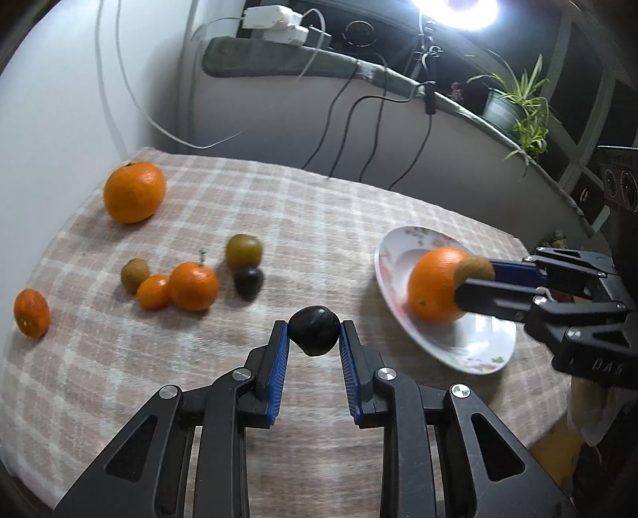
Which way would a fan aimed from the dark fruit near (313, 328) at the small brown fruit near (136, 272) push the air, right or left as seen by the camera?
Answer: left
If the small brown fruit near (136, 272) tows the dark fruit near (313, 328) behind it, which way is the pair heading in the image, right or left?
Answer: left
